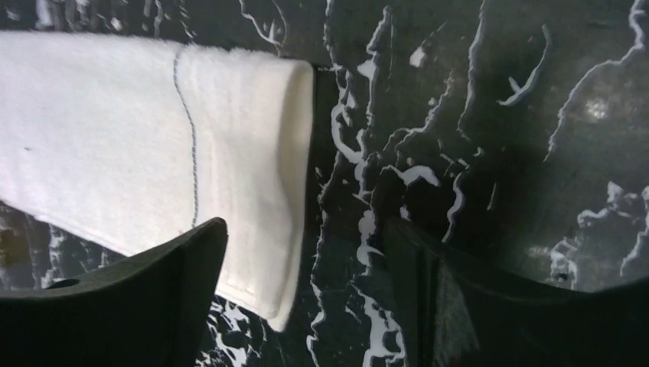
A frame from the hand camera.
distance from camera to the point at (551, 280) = 5.1 in
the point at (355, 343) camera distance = 7.1 in
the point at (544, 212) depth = 4.9 in
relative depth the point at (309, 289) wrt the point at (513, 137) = 2.5 in
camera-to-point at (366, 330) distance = 6.9 in
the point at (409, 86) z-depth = 5.4 in
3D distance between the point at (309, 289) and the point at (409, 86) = 4.7 in
